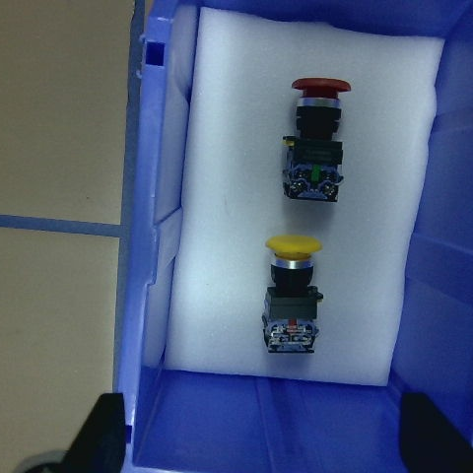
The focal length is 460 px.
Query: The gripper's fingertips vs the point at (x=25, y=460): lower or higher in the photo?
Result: Higher.
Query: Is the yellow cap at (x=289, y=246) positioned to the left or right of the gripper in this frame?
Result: Right.
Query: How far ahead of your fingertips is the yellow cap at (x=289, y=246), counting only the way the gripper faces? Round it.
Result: Approximately 6 in.
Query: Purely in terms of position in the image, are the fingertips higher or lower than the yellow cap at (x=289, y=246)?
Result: Lower.
